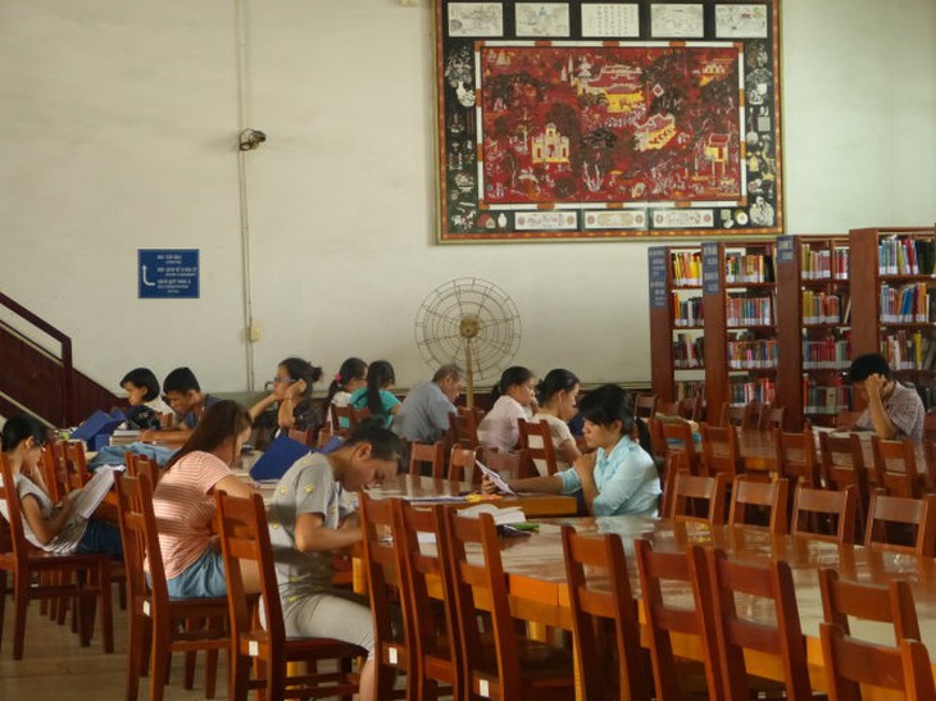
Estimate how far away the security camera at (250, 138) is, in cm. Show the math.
Edge pixels: (238, 139), (266, 139)
True size: about 23.1 cm
Size in the image = 266 - 238 = 28 px
Focal length: about 2890 px
Distance = focal length * true size / size in the image = 2890 * 23.1 / 28 = 2384.2 cm
